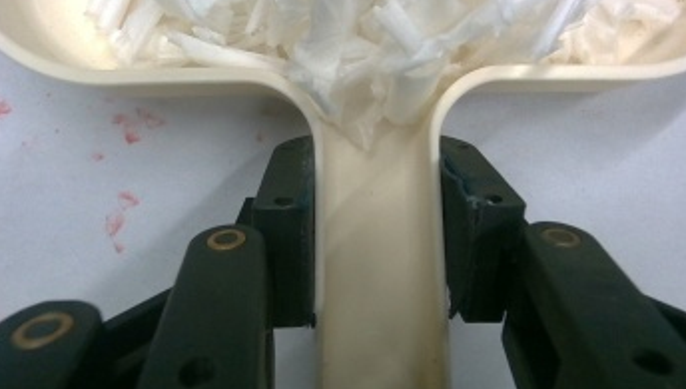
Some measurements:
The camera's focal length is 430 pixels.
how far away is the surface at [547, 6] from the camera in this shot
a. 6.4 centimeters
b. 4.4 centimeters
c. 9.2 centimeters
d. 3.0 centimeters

c. 9.2 centimeters

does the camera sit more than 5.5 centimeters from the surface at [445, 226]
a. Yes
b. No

a. Yes

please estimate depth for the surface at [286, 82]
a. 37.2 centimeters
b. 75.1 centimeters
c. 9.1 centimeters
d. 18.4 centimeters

c. 9.1 centimeters

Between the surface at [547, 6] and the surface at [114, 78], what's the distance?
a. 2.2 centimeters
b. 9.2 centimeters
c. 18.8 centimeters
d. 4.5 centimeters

b. 9.2 centimeters

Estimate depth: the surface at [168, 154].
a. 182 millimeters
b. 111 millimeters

b. 111 millimeters

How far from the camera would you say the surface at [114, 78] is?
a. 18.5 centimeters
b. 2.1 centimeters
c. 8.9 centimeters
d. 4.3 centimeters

c. 8.9 centimeters

